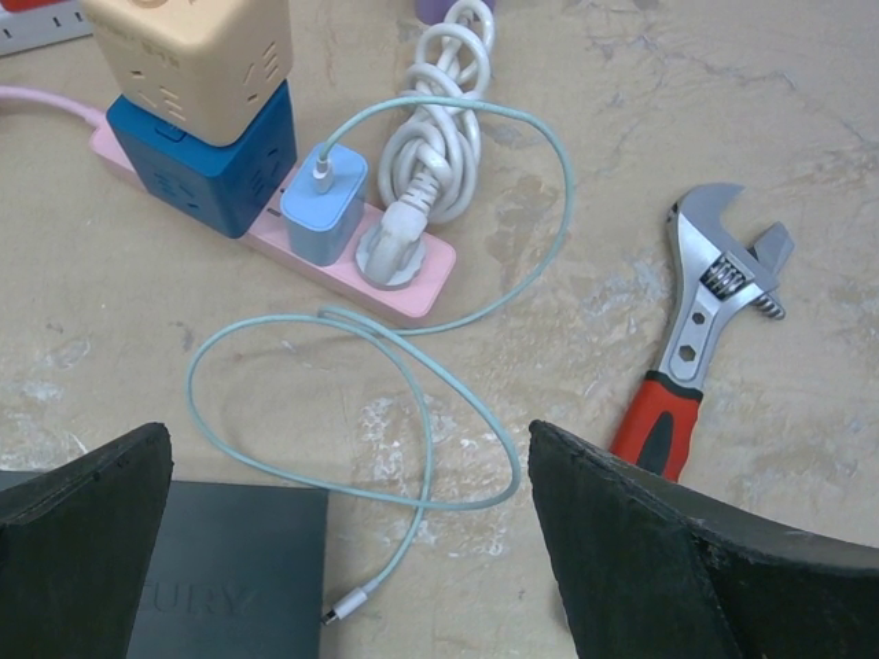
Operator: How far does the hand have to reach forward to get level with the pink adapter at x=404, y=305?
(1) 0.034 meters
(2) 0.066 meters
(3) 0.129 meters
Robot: 3
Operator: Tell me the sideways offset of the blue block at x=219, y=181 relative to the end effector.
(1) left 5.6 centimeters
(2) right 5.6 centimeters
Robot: 1
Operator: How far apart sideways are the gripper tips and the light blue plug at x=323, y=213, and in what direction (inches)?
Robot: left 0.5 inches
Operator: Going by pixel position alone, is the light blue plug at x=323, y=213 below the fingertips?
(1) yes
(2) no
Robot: 2
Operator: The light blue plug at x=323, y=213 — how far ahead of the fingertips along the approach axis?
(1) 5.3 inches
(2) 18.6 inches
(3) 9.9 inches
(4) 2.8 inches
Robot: 1
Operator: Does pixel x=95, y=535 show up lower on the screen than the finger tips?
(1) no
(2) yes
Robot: 2
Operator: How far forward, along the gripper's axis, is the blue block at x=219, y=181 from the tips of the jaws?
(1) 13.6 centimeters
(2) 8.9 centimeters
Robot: 1
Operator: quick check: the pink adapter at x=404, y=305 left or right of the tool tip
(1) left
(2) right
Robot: 2
